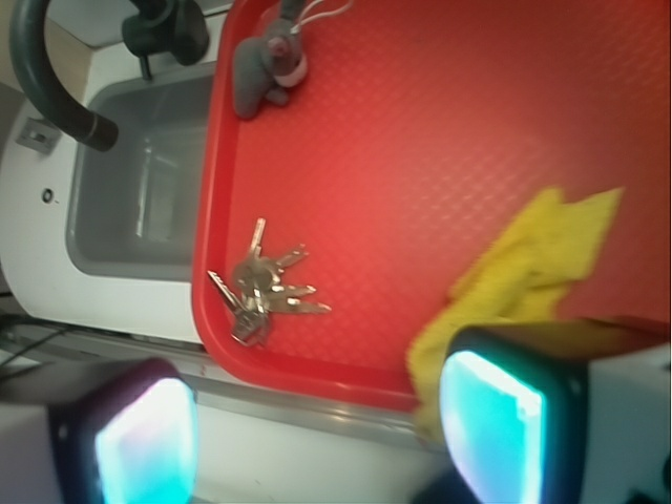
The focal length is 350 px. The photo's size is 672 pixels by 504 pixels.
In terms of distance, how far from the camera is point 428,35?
0.208 meters

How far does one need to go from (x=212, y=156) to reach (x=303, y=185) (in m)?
0.067

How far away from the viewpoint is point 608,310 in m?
0.160

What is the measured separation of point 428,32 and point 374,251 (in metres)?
0.142

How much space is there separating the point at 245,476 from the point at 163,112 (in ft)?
0.922

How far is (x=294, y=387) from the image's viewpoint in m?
0.202

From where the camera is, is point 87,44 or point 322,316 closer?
point 322,316

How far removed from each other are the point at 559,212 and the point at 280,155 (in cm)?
16.6

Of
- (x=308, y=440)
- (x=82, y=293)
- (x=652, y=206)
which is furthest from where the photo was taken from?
(x=82, y=293)

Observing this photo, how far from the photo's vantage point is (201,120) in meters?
0.268

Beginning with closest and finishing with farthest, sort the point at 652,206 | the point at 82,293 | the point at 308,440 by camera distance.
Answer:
the point at 652,206
the point at 308,440
the point at 82,293

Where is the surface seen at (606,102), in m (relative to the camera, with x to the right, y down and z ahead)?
(0.155, -0.083, 0.170)

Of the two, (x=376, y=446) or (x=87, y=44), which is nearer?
(x=376, y=446)

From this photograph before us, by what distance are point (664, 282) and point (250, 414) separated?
0.241 meters

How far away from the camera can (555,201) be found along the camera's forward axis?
0.550 ft

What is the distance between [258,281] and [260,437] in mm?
99

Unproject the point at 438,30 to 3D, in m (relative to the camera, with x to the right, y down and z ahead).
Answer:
(0.074, -0.140, 0.206)

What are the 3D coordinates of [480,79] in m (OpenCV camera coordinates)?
(0.094, -0.103, 0.195)

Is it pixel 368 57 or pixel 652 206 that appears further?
pixel 368 57

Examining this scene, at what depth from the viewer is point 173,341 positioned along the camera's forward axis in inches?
10.03

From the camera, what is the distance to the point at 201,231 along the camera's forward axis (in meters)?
0.232

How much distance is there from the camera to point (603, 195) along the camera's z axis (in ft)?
0.537

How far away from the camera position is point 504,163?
185 mm
